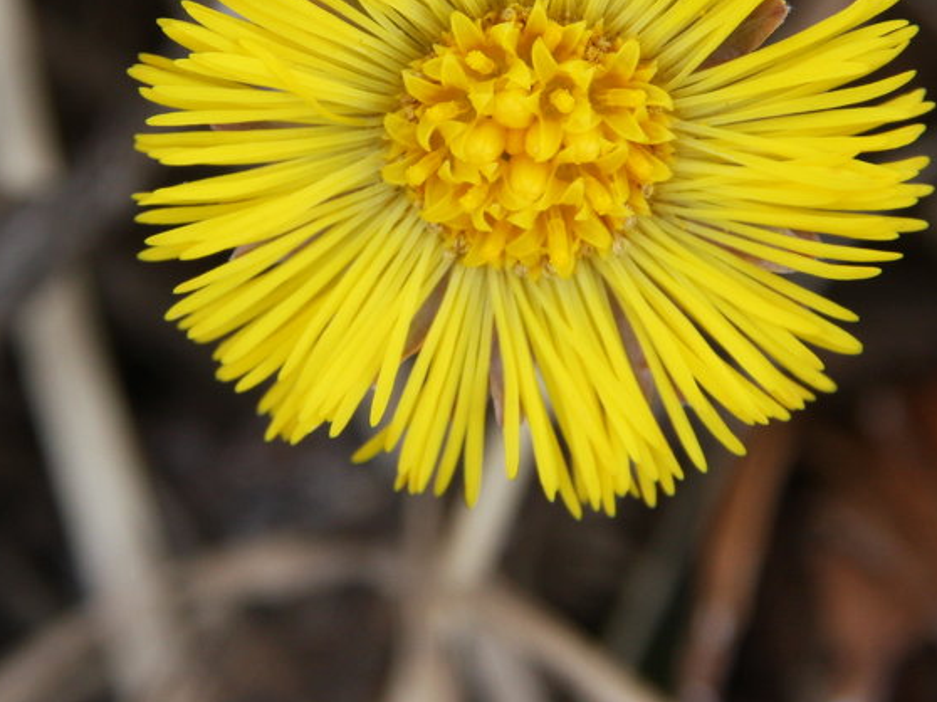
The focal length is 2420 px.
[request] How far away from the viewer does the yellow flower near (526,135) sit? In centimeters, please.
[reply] About 8.1 cm
